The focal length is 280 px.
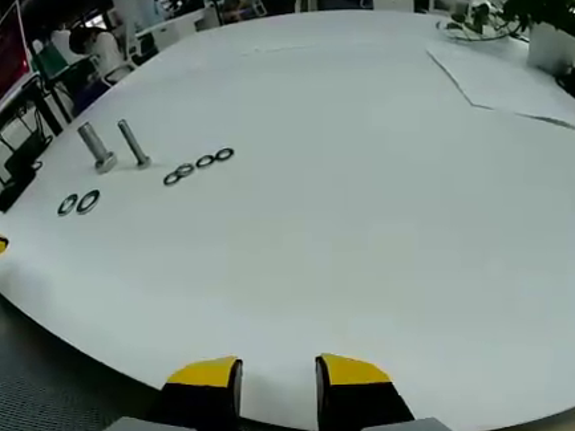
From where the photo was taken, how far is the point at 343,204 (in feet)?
0.644

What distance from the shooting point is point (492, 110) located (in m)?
0.264

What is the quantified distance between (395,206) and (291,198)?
0.076 m

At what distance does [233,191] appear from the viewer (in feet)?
0.732

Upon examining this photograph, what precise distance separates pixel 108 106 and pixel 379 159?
23.60 inches

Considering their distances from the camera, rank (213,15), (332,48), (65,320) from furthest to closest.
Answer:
(213,15)
(332,48)
(65,320)

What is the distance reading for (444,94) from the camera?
0.294m

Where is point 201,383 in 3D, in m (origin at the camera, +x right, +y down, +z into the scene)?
(-0.027, 0.053, 0.074)

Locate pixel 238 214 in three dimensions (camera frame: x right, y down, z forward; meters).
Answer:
(-0.036, -0.001, 0.205)

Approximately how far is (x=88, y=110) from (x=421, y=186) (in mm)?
760

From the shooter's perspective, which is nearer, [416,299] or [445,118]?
[416,299]

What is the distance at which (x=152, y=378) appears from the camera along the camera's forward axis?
0.130m

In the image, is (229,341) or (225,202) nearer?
(229,341)

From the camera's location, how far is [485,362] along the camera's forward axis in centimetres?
10.7

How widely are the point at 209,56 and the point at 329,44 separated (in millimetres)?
291

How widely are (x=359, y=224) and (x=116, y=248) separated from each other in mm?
195

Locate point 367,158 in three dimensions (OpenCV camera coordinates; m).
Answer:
(0.067, -0.048, 0.226)

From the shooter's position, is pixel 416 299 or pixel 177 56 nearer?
pixel 416 299

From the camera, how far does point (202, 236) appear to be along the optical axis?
196mm

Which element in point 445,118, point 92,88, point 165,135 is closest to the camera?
point 445,118

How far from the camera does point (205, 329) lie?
0.148m

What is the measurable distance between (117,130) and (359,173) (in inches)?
15.23

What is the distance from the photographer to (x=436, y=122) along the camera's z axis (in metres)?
0.253
